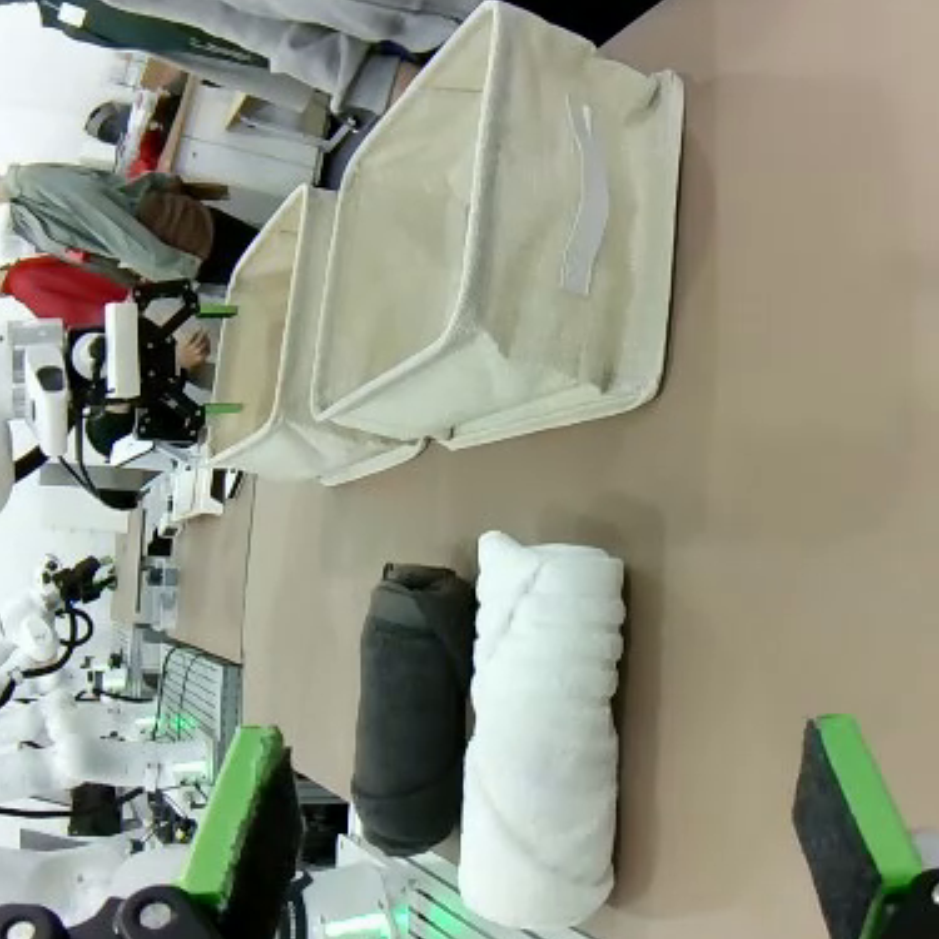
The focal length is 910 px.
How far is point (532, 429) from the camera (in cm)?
61.3
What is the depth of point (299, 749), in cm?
97.6
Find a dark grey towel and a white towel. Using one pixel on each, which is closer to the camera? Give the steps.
Dark grey towel: pixel (419, 629), depth: about 61.3 cm
White towel: pixel (542, 754), depth: about 45.9 cm
Comparison: 45.9 < 61.3
Closer to the camera: white towel
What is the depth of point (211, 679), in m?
2.337
